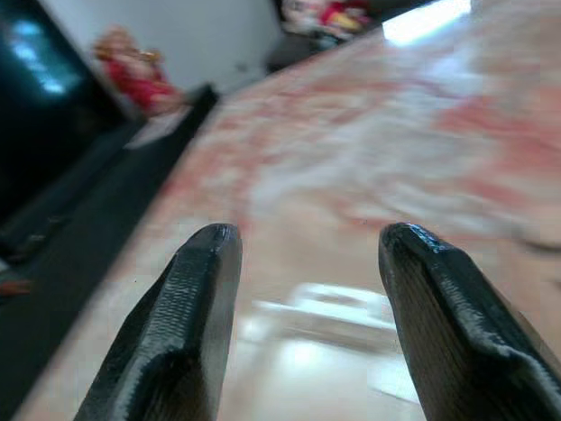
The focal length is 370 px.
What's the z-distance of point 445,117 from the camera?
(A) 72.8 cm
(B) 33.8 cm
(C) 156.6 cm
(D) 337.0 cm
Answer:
(B)
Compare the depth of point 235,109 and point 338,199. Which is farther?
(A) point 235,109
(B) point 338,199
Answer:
(A)
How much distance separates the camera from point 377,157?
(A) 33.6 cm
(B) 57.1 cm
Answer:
(A)
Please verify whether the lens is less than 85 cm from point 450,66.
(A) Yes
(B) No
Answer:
(A)
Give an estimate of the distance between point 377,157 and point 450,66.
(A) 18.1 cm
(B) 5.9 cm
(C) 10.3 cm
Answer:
(A)
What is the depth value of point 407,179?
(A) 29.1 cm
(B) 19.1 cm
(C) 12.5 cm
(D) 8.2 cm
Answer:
(A)
